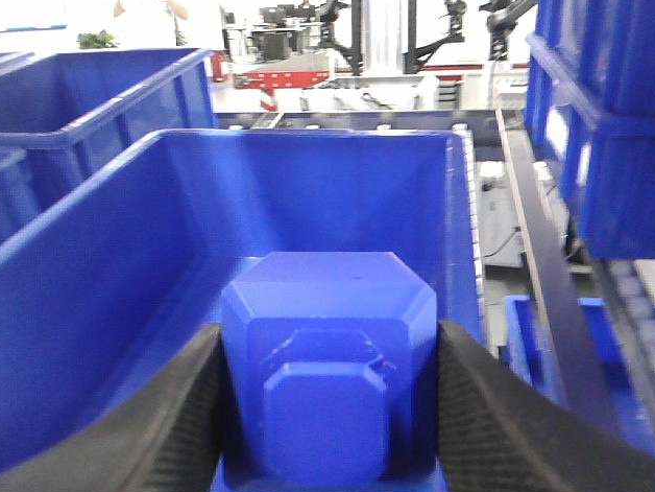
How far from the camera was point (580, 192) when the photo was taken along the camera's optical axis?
663 millimetres

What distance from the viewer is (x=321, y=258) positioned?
0.501ft

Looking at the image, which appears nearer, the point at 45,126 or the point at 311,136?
the point at 311,136

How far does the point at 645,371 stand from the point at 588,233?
17.4 centimetres

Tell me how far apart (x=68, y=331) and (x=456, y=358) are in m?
0.438

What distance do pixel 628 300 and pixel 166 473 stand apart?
60.5cm

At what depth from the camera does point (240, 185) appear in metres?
0.611

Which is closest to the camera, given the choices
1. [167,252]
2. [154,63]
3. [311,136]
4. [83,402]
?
[83,402]

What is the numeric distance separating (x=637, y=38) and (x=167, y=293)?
56.1 centimetres

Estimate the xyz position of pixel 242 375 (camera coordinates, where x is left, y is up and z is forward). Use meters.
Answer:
(0.017, -0.026, 0.105)

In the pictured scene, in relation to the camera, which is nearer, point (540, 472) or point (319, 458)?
point (540, 472)

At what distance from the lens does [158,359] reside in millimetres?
525

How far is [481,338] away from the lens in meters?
0.293

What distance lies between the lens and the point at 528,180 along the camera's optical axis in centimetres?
74.1

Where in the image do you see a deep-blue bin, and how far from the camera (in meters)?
(106, 270), 0.504 meters

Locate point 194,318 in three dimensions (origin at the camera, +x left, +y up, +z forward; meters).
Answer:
(0.147, -0.080, 0.576)

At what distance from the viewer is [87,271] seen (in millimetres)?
478

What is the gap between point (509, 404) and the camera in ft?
0.275
